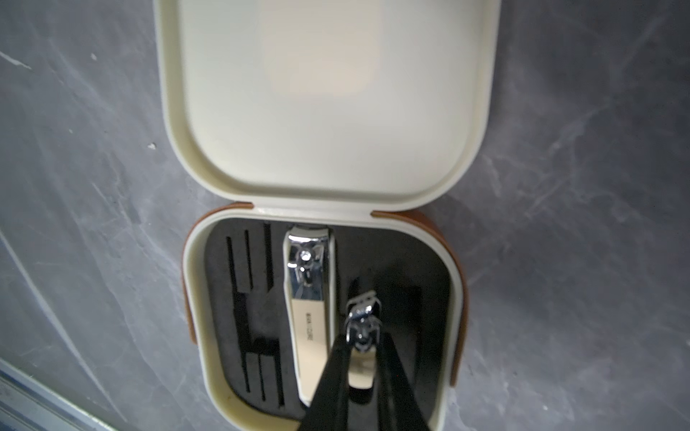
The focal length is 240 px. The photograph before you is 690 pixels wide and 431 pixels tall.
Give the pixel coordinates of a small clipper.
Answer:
[360, 316]

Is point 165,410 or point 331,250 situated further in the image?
point 165,410

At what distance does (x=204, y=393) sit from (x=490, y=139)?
189 mm

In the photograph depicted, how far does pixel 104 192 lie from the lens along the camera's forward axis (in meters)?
0.113

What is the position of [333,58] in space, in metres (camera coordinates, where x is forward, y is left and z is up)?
(0.083, 0.006, 0.049)

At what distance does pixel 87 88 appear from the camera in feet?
0.329

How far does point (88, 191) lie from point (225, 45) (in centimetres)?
9.5

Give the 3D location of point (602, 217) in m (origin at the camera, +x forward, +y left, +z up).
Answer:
(0.088, -0.092, -0.002)

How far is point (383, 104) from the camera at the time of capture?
0.086 meters

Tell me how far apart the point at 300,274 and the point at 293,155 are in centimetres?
4.3

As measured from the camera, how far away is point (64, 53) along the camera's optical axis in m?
0.097

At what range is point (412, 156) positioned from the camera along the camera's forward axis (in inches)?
3.54

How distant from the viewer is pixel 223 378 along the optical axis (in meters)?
0.116

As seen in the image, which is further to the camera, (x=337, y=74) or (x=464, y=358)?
(x=464, y=358)

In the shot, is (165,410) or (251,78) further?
(165,410)

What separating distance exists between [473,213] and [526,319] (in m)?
0.051

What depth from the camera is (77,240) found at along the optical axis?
4.81 inches

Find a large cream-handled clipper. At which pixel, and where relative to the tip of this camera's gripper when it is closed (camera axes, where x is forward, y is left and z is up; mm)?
(308, 299), offset (-1, 17, 19)

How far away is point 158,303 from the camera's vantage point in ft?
0.414
